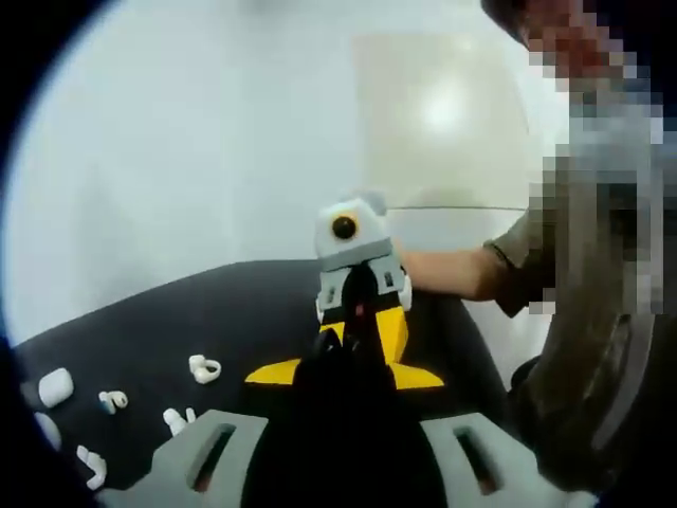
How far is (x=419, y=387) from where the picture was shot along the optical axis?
0.07m

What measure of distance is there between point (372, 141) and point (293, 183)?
1.032ft

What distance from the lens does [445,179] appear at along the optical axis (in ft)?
2.06

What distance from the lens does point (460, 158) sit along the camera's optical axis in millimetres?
597

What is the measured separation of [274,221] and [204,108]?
1.621 feet

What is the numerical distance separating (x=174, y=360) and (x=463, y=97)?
3.085ft

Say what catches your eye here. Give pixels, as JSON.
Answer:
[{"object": "smaller earphone", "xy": [112, 401]}, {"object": "white charging case", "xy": [55, 387]}, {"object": "white hook-shaped earphone", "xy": [204, 369]}, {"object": "bare forearm", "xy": [455, 270]}]

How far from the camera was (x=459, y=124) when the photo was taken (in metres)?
0.57

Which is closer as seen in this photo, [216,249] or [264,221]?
[216,249]

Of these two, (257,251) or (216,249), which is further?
(257,251)

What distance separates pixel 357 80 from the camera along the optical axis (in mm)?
614

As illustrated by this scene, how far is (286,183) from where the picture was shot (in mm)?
760

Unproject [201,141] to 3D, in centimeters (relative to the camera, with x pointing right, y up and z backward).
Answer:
(-42.1, 35.2, -48.6)

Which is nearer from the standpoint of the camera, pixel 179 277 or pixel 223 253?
pixel 179 277

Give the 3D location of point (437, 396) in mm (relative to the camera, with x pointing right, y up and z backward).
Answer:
(34, -50, -67)

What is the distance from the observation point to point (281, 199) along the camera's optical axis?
777mm

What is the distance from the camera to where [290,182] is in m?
0.76

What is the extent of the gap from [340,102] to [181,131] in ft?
1.75
